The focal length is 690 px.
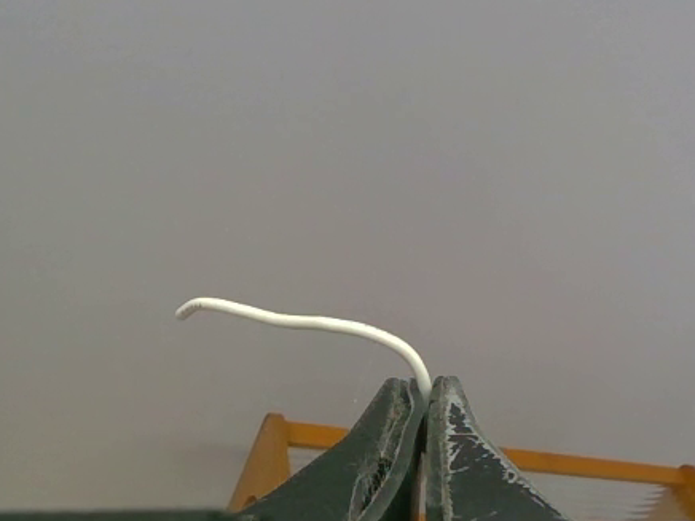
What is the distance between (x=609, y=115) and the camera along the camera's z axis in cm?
60.2

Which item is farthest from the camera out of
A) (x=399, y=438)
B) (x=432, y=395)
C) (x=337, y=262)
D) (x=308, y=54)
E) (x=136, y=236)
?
(x=337, y=262)

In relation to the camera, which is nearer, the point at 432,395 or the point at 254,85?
the point at 432,395

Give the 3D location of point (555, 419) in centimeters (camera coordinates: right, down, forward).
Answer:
(26.2, 20.1, 82.8)

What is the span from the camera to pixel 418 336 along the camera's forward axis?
0.70 meters

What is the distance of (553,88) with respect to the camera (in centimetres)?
57.5

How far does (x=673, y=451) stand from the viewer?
2.996ft

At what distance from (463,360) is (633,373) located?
0.814 feet

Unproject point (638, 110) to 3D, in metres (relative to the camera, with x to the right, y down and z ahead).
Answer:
(0.270, -0.140, 0.605)

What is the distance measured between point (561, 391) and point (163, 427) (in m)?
0.45

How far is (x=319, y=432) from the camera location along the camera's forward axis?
1.951 ft

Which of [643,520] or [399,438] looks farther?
[643,520]

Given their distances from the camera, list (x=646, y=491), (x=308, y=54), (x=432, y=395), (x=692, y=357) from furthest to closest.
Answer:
(x=692, y=357), (x=646, y=491), (x=308, y=54), (x=432, y=395)

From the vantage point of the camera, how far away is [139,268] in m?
0.60

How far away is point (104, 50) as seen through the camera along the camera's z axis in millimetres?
500

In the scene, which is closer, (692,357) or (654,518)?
(654,518)

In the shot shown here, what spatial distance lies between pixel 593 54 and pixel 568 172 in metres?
0.11

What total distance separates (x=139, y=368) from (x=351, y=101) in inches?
12.20

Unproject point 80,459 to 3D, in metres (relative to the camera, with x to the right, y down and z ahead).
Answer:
(-0.250, 0.191, 0.697)

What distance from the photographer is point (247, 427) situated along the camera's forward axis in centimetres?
71.8

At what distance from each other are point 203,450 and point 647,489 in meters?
0.47

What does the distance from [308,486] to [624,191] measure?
2.103ft

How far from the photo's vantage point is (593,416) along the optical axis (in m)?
0.84
